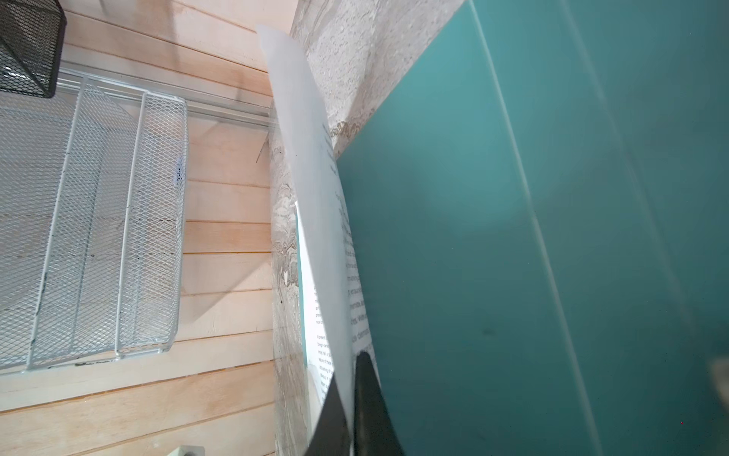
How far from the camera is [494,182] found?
0.266 ft

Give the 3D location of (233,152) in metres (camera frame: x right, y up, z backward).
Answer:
(-0.231, 0.135, -0.520)

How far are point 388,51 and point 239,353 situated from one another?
0.482 metres

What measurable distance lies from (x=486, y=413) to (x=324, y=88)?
0.759 feet

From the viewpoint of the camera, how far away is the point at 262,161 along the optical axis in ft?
1.780

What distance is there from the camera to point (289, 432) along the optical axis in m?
0.303

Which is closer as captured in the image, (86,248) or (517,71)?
(517,71)

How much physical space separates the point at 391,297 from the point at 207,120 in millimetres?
536

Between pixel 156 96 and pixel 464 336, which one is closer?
pixel 464 336

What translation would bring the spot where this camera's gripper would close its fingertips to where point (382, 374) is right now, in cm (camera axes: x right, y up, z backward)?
(2.0, -2.3, -3.9)

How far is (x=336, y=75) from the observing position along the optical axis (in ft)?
0.657

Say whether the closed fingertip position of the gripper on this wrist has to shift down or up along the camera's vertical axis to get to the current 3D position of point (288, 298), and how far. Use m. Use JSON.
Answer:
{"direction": "down", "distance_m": 0.038}

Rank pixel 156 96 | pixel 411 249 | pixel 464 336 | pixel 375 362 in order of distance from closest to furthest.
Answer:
pixel 464 336
pixel 411 249
pixel 375 362
pixel 156 96

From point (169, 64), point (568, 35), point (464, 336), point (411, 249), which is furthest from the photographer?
point (169, 64)

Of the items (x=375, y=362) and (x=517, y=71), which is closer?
(x=517, y=71)

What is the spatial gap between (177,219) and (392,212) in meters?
0.350

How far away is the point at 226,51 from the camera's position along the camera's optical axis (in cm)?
41.4

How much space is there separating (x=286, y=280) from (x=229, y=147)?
0.325m

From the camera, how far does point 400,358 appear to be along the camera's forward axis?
0.395 feet

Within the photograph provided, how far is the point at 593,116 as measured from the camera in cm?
6.0

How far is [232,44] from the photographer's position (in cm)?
40.5

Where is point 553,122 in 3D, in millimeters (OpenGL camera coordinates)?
(54, 25, -67)

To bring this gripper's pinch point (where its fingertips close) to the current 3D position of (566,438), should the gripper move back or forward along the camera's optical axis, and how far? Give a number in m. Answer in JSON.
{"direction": "back", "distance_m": 0.032}

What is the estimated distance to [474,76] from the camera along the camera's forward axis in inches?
3.48

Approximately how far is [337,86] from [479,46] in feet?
0.434

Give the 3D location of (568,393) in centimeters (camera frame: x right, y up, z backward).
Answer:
(5.4, -3.9, -6.3)

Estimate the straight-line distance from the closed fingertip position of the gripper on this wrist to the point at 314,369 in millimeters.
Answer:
154
